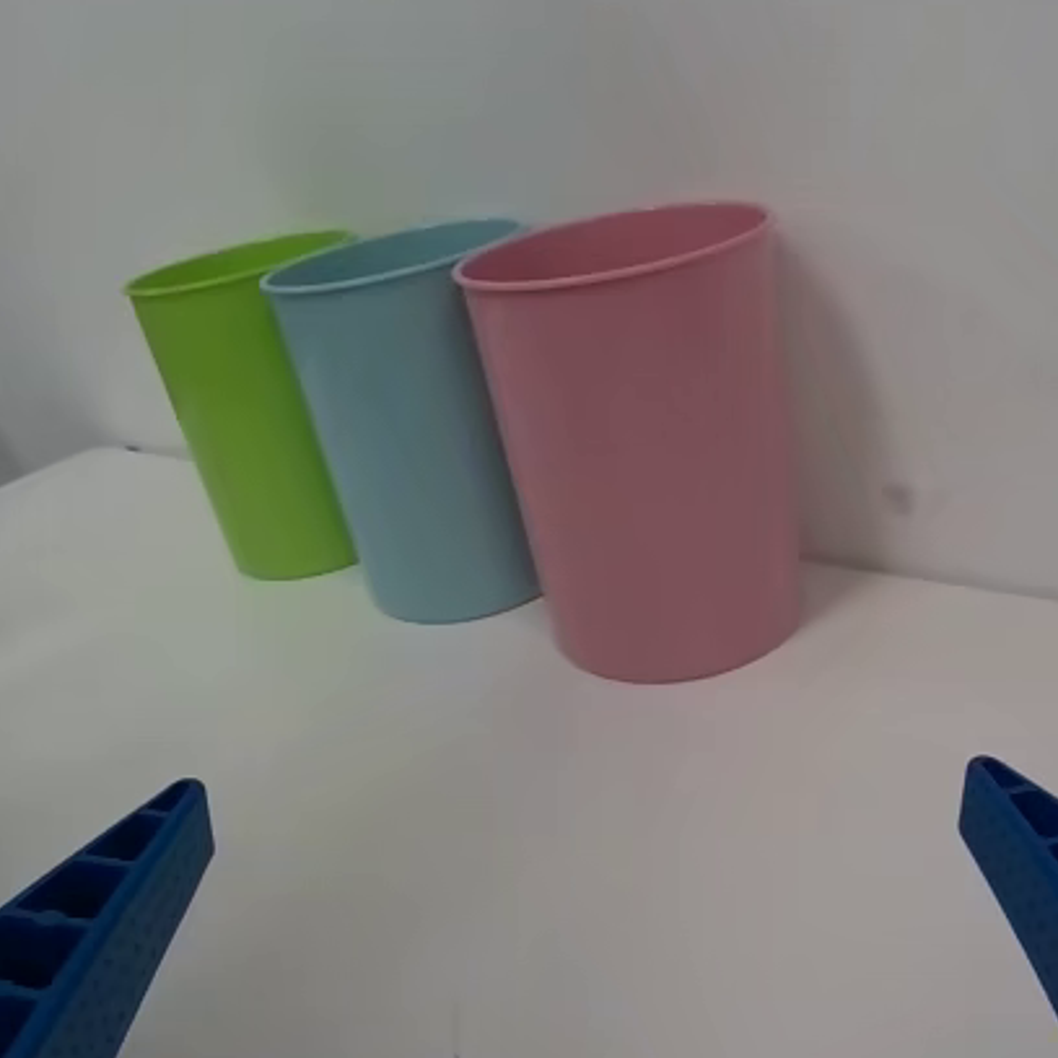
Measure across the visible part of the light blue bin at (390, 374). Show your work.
Real span ~ 26.5 cm
Edge pixels: (386, 237), (469, 618)
Span in the image = sqrt((469 - 386)**2 + (618 - 237)**2) = 390 px
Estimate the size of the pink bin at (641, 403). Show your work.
Real span ~ 26.8 cm
Edge pixels: (608, 216), (685, 679)
Span in the image = sqrt((685 - 608)**2 + (679 - 216)**2) = 469 px
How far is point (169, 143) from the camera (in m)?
0.851
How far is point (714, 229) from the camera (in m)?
0.562
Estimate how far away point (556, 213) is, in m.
0.646
